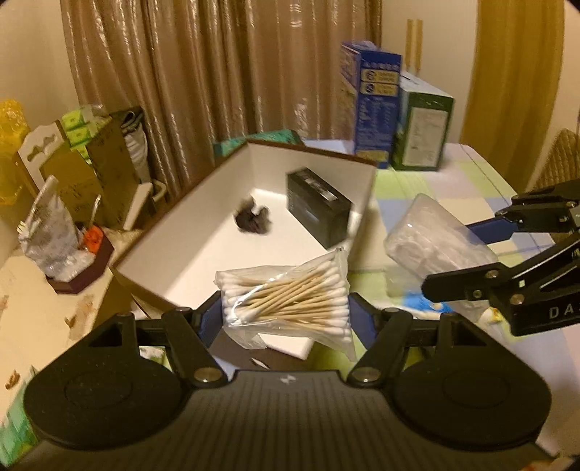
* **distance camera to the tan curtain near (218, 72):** 122.8 cm
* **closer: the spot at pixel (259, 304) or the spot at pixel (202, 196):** the spot at pixel (259, 304)
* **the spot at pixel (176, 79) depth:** 125.2 cm
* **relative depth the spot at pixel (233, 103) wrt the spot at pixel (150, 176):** -22.8 cm
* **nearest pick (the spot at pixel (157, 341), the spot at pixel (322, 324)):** the spot at pixel (157, 341)
